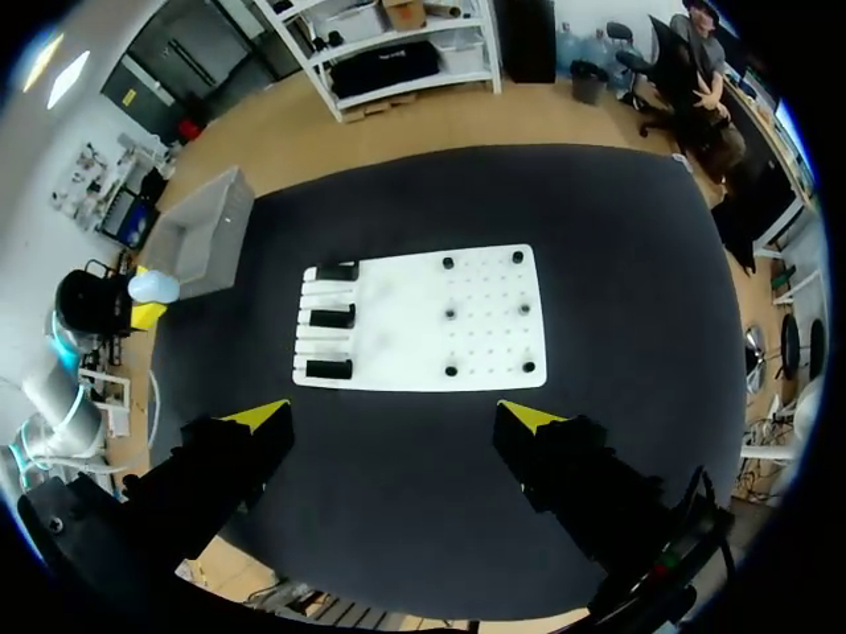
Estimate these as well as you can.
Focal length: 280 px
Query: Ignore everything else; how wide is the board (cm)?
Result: 15.8
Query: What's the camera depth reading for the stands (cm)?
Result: 31.8
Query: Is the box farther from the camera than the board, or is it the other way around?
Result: box
